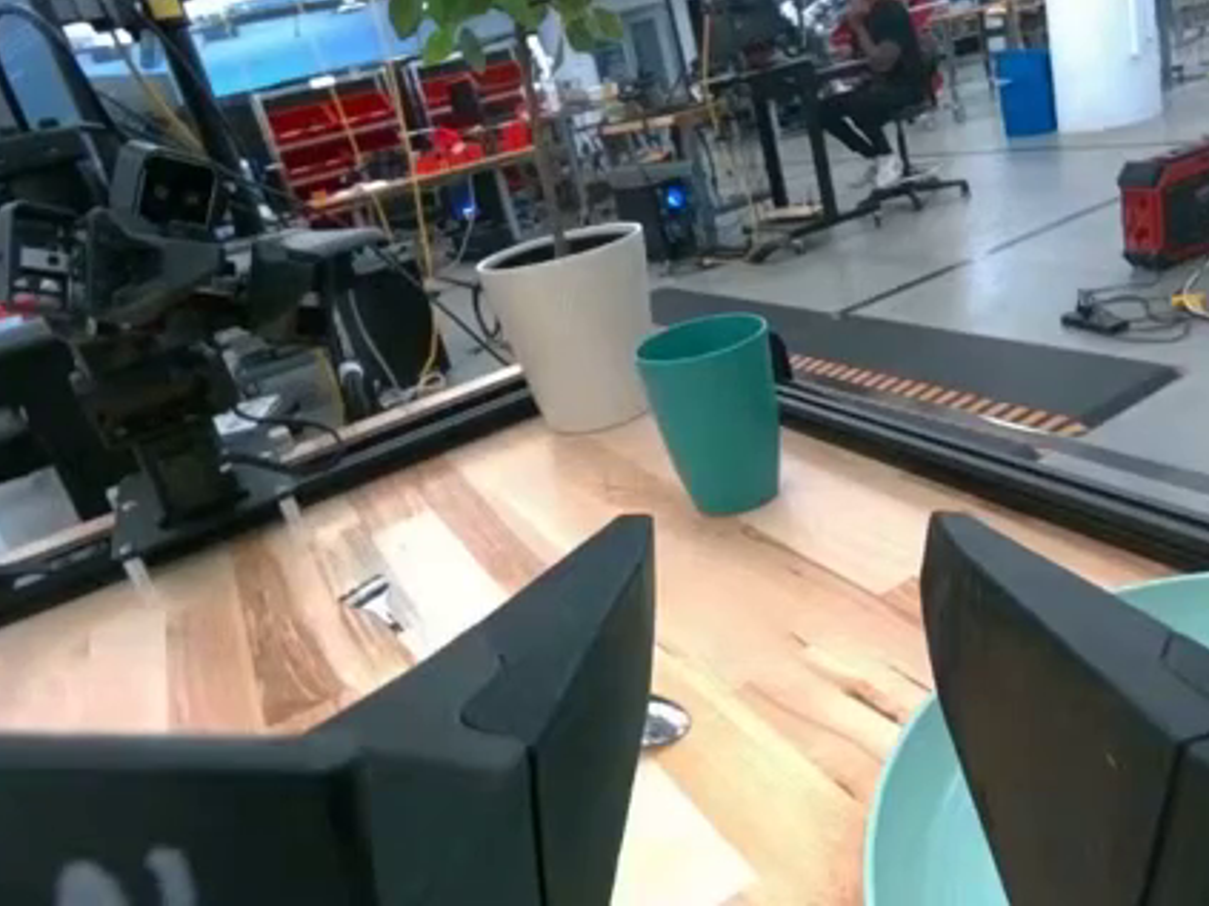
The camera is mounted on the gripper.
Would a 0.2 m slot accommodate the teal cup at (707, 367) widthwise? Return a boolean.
True

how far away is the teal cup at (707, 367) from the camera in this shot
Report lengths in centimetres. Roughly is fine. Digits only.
50

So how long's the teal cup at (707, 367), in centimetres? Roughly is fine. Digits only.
12

